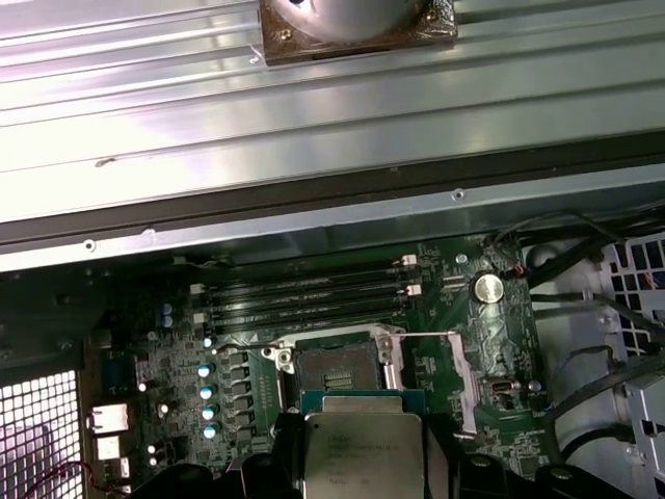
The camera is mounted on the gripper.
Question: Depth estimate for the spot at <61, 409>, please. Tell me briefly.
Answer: Close to 24.2 cm.

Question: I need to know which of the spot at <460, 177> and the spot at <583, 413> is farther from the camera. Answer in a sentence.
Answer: The spot at <583, 413> is further.

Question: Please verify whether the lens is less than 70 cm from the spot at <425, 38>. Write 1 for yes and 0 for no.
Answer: 1

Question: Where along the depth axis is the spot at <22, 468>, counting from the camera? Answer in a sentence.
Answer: I'd say 21.1 cm.

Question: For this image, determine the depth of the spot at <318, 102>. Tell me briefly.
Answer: Depth: 33.6 cm.

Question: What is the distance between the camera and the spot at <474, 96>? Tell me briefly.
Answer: Depth: 33.1 cm.

